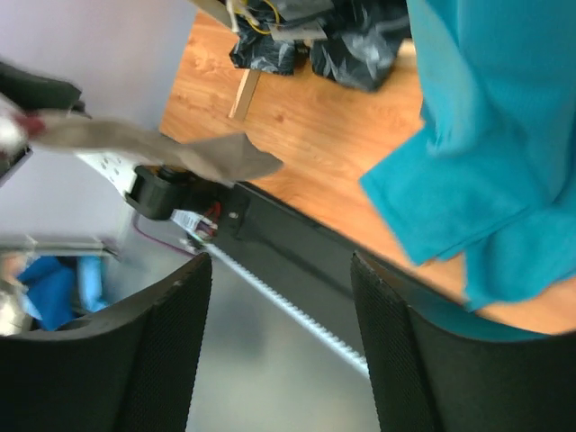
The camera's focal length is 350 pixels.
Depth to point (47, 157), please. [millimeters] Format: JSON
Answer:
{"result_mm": 719}
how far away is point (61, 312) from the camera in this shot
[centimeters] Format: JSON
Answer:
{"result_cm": 84.5}
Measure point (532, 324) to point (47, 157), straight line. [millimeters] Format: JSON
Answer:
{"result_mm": 859}
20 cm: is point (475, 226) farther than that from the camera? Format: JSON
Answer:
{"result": true}
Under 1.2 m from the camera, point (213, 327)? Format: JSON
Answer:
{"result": true}
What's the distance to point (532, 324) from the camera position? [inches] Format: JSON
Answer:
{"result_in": 13.1}
